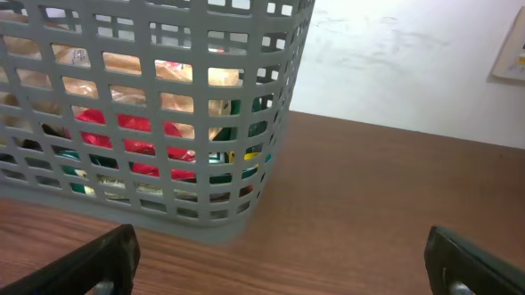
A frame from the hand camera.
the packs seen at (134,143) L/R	left
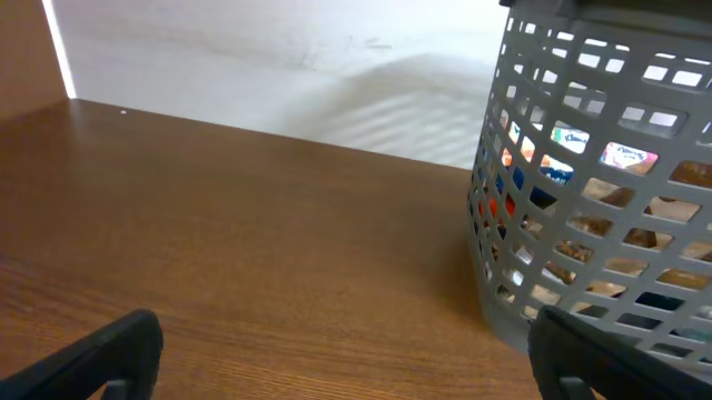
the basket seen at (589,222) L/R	right
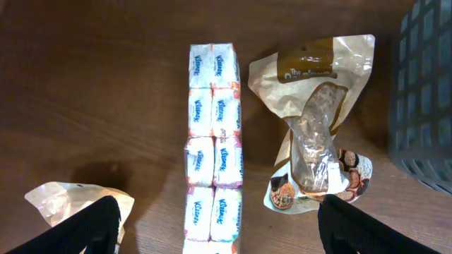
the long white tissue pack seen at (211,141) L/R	left
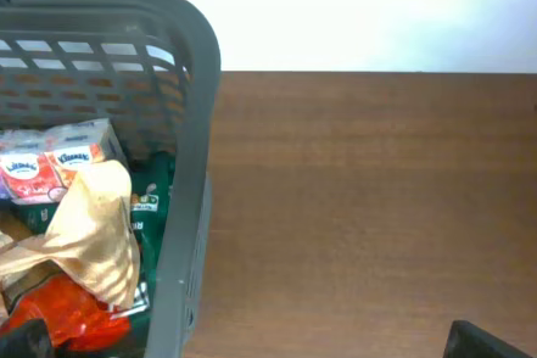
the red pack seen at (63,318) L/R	left
